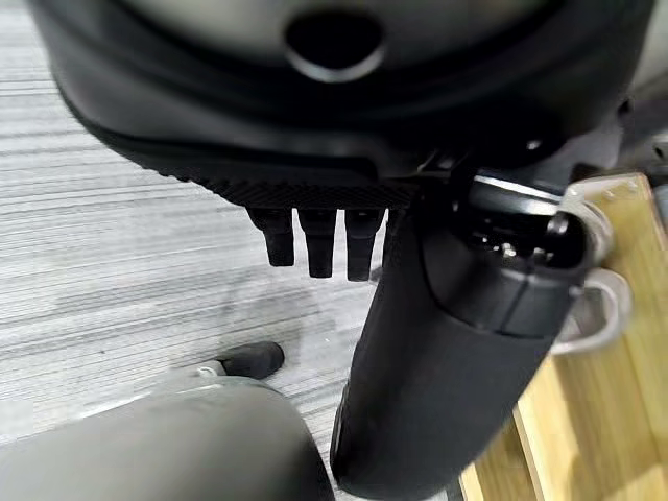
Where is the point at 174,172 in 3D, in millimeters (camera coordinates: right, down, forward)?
(-34, -18, 63)

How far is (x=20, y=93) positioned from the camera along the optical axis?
0.52 m

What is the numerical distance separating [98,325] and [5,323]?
0.432ft

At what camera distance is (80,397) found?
1.645 ft

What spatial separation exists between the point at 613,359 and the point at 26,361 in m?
0.86

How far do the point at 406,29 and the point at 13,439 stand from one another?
744 millimetres

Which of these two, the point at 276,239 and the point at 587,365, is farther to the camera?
the point at 587,365

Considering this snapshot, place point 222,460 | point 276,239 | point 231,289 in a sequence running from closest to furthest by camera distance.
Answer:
1. point 222,460
2. point 276,239
3. point 231,289

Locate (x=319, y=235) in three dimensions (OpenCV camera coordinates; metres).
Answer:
(-0.012, -0.012, 0.135)

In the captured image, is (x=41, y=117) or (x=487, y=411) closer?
(x=487, y=411)

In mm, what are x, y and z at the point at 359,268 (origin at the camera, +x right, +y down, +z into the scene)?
(6, 3, 175)

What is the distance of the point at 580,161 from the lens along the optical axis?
0.188 ft

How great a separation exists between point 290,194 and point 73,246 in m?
0.62

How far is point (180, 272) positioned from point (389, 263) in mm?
566

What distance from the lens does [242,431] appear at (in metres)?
0.09

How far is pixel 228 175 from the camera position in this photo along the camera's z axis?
6.2 centimetres

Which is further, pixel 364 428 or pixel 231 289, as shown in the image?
pixel 231 289

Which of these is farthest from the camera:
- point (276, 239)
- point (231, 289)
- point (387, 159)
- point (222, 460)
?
point (231, 289)

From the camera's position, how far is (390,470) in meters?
0.08

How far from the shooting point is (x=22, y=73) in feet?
1.71

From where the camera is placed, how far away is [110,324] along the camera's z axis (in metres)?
0.52

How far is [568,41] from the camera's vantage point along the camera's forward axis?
0.04m
